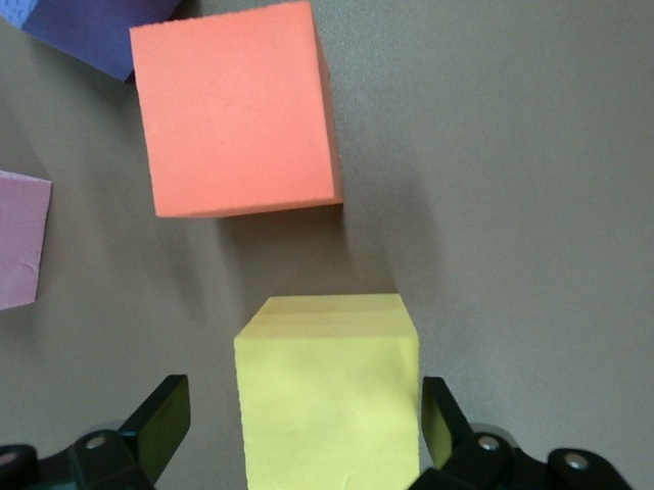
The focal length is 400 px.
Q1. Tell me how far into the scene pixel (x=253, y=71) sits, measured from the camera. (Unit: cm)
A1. 12.3

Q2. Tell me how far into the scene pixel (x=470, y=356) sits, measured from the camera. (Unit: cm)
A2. 19.1

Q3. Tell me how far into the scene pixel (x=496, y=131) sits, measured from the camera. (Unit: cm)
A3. 17.7

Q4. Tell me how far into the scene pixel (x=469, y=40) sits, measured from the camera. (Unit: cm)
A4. 17.4

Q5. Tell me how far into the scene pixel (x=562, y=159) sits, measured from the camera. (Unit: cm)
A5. 17.7

